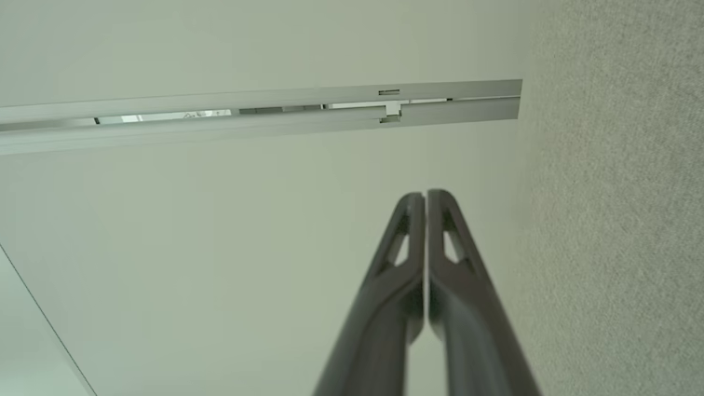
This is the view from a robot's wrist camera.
Query: I'd like to know the distance between the surface at (318, 59) and the surface at (614, 157). Give it in cm.
Result: 58.0 cm
Query: Has the surface at (614, 157) got more than 40 cm of space between it and the camera?
Result: no
Query: Give the depth of the surface at (300, 173) relative to the camera. Give it in cm.
Result: 86.3 cm
Query: Depth estimate for the surface at (291, 80), please. Give it in cm.
Result: 76.1 cm
